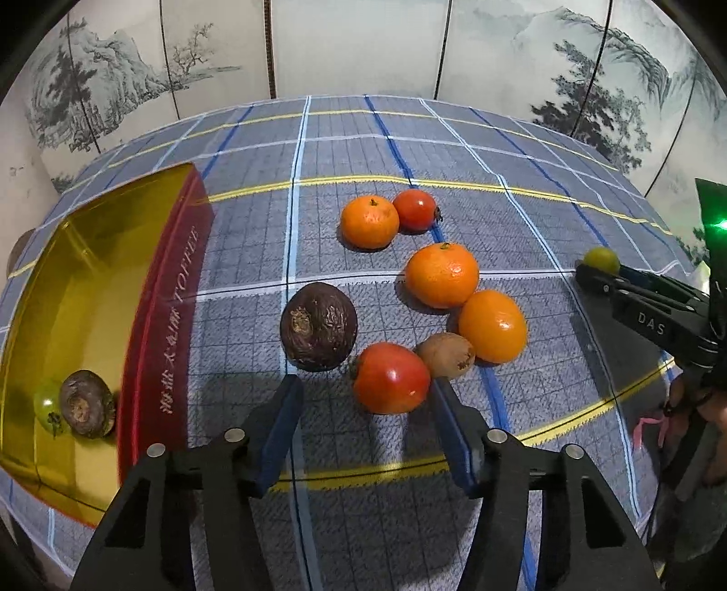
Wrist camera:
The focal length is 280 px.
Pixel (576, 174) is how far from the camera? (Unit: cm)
31.6 cm.
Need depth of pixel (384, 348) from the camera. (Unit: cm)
11.7 cm.
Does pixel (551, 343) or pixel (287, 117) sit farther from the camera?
Pixel (287, 117).
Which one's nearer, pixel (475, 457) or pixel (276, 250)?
Pixel (475, 457).
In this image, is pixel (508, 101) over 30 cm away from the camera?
Yes.
